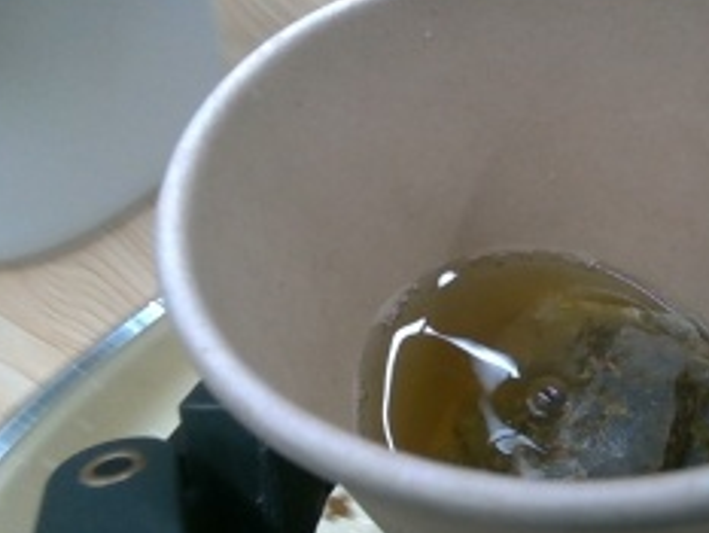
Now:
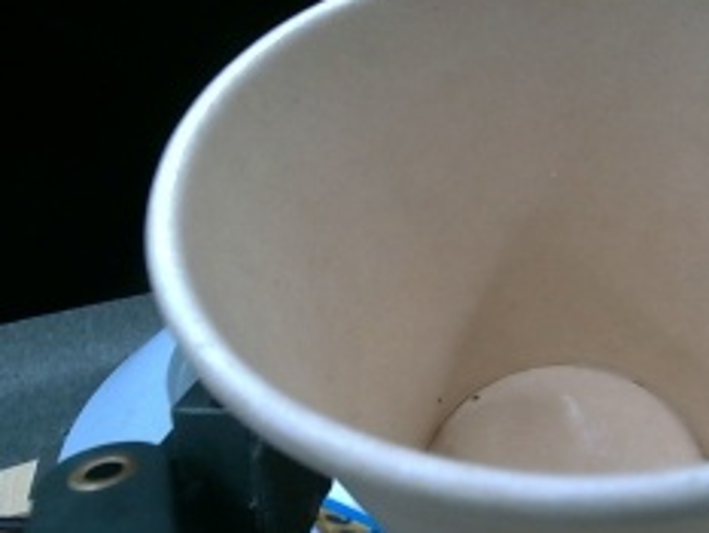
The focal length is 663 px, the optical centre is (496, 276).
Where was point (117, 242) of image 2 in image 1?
out of view
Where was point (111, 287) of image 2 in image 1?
out of view
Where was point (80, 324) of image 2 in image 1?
out of view
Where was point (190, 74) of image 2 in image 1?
out of view
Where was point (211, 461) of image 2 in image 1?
on the gripper
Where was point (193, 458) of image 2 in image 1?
on the gripper
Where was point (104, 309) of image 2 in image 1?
out of view
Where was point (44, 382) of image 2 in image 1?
out of view
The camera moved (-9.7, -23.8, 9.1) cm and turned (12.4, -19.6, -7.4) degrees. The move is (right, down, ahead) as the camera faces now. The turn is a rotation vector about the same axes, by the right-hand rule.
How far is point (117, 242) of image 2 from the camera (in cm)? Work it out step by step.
Same point in image 1: out of view, so can't triangulate
Depth ≈ 142.5 cm
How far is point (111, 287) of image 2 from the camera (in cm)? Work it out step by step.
Same point in image 1: out of view, so can't triangulate
Depth ≈ 149.2 cm
